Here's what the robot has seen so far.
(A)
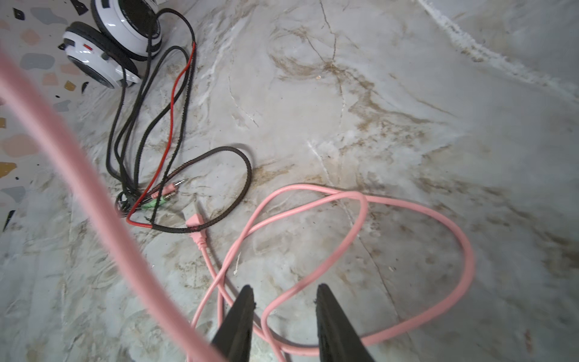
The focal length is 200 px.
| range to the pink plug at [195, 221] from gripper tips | 5.5 inches. |
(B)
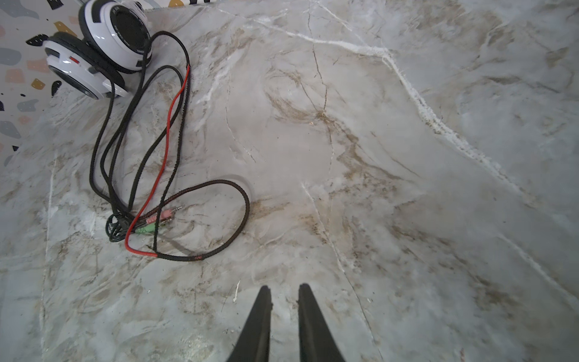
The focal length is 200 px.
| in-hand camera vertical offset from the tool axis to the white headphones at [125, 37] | Up: 5.1 inches. |
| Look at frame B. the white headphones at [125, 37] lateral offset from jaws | Left: 9.9 inches. |
